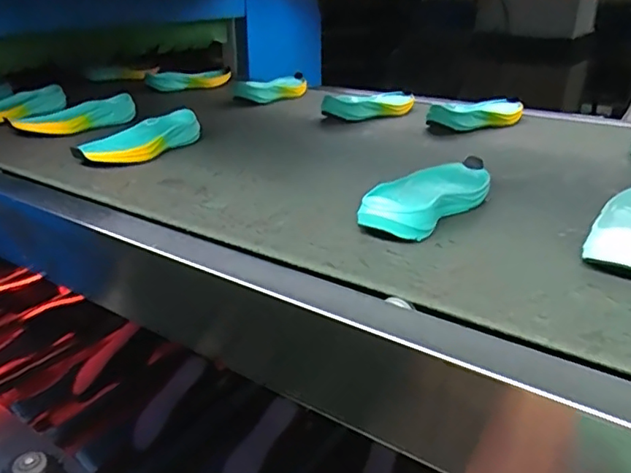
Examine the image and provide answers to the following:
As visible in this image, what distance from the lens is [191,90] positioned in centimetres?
129.3

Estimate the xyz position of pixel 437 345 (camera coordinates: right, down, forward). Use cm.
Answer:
(8.1, 7.3, 37.9)

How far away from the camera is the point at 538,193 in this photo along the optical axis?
648 millimetres

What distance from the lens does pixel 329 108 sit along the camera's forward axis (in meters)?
0.990

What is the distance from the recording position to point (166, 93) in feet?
4.152

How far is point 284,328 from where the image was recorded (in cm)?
70.7

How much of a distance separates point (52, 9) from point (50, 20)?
1.93 inches

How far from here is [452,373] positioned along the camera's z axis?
0.765 meters

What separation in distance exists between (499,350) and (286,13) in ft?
4.144

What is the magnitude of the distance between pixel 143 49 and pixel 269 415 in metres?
0.844

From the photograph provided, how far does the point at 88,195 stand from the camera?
2.141ft

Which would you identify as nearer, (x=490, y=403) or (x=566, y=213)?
(x=566, y=213)

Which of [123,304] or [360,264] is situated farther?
[123,304]

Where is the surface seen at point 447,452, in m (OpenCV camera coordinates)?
(0.179, 0.295, 0.776)

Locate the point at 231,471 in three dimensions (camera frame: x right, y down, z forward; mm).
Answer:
(-125, 352, 854)

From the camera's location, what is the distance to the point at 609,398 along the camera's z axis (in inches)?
13.46

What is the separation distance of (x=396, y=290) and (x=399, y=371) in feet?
1.065

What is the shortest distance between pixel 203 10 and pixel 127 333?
0.706 m

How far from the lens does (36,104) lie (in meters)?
1.041

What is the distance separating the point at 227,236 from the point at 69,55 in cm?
76.8

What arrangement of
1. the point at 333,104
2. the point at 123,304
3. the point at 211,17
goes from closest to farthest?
the point at 123,304 → the point at 333,104 → the point at 211,17

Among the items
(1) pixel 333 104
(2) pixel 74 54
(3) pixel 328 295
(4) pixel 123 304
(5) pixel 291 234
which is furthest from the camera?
(2) pixel 74 54

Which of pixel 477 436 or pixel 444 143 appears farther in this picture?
pixel 444 143
